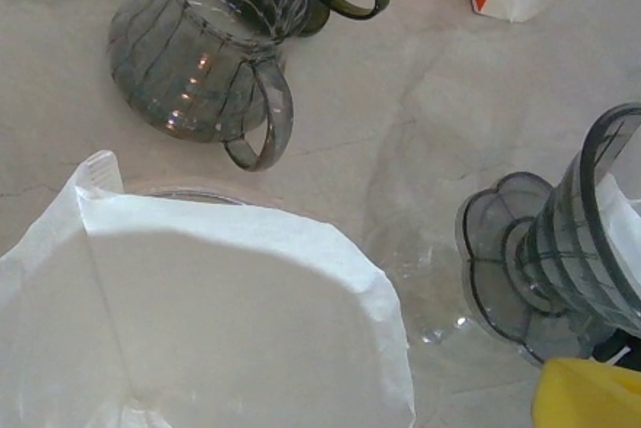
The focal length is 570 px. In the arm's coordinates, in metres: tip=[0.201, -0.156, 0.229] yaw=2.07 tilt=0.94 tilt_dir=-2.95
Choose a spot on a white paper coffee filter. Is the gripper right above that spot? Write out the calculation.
White paper coffee filter: pixel (166, 358)
Where the gripper would land: (121, 410)
Offset right in the image ≈ 0.012 m
Offset up in the image ≈ 0.015 m
Image right, in the arm's axes = (cos(yaw), sin(yaw)) = (cos(2.07), sin(2.07)) = (-0.479, 0.878)
Image up, in the arm's axes = (-sin(yaw), cos(yaw)) = (-0.878, -0.479)
Move = offset right * image right + offset up * image up = 0.012 * (-0.479, 0.878) + 0.015 * (-0.878, -0.479) = (-0.019, 0.003) m
New position = tip + move = (0.201, -0.156) + (-0.019, 0.003) = (0.182, -0.153) m
Length of the move = sqrt((-0.019)^2 + 0.003^2) = 0.019 m
Lined up (within 0.02 m)? 0.019 < 0.02, so yes
